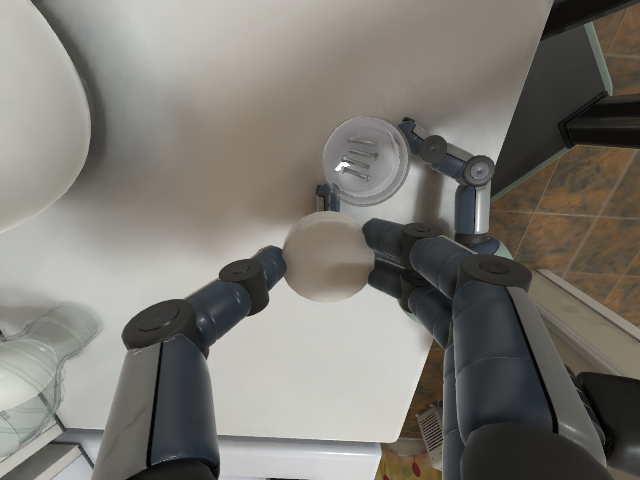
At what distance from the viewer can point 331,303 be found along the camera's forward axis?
277 millimetres

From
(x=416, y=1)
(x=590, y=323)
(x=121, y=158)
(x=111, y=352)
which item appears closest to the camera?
(x=416, y=1)

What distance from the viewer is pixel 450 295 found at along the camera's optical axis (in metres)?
0.080

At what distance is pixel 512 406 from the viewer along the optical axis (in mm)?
37

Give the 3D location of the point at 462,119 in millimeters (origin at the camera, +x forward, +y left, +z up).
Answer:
(196, -114, 97)

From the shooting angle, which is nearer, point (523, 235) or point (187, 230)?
point (187, 230)

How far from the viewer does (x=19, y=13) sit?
11.4 cm

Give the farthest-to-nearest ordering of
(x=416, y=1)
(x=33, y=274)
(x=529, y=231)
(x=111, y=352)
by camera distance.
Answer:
(x=529, y=231)
(x=111, y=352)
(x=33, y=274)
(x=416, y=1)

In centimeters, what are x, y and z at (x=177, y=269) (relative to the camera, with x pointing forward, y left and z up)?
(26.0, 15.2, -3.1)

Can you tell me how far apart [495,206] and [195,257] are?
1.346m

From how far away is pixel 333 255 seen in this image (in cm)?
12.0

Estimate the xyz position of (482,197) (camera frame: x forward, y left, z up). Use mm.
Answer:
(170, -113, 30)

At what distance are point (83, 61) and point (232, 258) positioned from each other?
18.9 cm

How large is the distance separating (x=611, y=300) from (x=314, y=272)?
2.129 meters

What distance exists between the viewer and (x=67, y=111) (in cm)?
13.4

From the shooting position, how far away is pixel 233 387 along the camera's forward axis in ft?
1.121

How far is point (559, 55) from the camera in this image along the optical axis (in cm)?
70.7

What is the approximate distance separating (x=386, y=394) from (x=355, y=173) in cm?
31.4

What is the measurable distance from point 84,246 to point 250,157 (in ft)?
0.657

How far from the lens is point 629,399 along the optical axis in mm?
181

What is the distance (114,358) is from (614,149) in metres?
1.794

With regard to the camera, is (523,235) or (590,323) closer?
(590,323)

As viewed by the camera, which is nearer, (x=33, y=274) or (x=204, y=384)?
(x=204, y=384)
